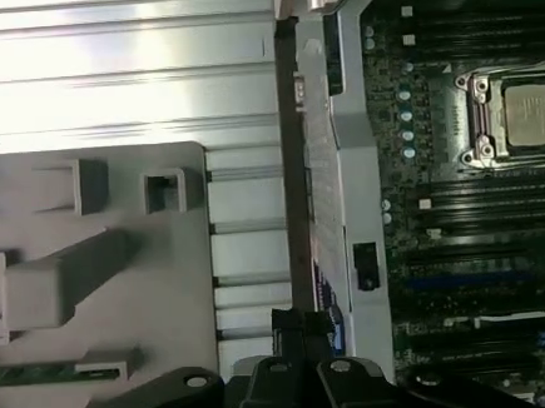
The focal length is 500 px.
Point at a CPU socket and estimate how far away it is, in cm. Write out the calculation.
Pixel: (526, 108)
Endpoints: (522, 65), (531, 165)
Size in pixels = sqrt((531 - 522)**2 + (165 - 65)**2) = 100 px
Real size ~ 7.3 cm
Distance from the camera = focal length * real size / size in pixels = 500 * 7.3 / 100 = 36.5 cm
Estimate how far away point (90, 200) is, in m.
0.339
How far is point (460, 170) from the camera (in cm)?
35.7
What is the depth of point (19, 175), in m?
0.362
